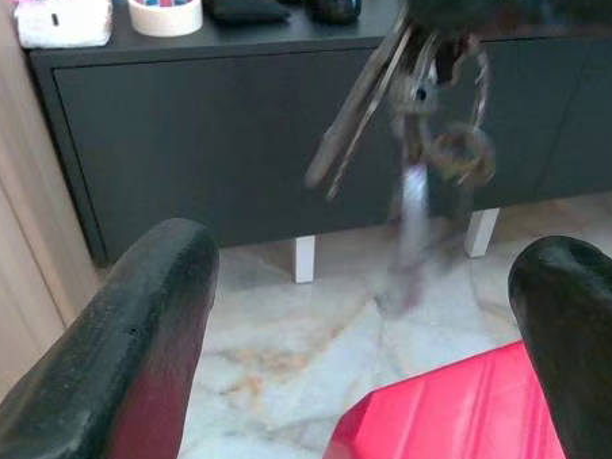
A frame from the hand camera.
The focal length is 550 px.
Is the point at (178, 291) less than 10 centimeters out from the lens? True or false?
True.
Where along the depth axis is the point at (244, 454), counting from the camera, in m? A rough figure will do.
0.86 meters.
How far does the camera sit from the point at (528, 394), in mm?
452 millimeters.
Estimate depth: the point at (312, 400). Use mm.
937 millimeters.
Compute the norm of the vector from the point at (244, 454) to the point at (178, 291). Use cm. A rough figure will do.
86 centimeters.
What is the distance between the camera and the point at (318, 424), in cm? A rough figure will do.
90 centimeters.
